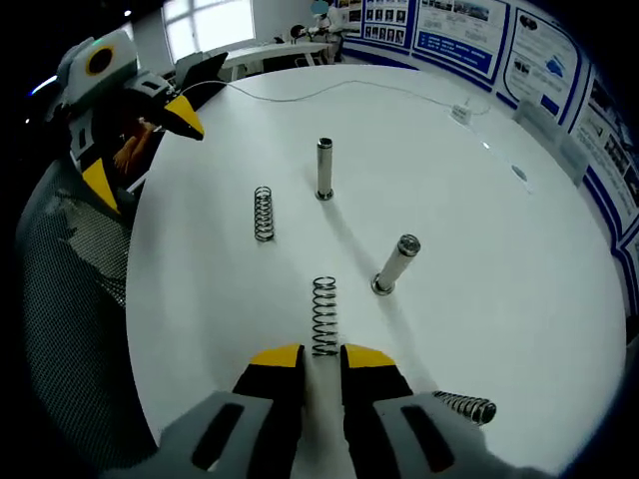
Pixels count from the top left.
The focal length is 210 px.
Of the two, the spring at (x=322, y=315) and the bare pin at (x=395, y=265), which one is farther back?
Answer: spring
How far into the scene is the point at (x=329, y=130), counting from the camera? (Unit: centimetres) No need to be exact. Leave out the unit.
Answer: 26
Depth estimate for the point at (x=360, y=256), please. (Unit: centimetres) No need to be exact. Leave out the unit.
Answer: 16
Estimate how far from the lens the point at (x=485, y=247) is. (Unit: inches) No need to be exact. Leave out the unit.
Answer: 6
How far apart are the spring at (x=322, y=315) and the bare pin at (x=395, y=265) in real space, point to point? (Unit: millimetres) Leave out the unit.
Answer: 60
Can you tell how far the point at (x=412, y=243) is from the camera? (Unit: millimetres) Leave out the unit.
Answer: 96
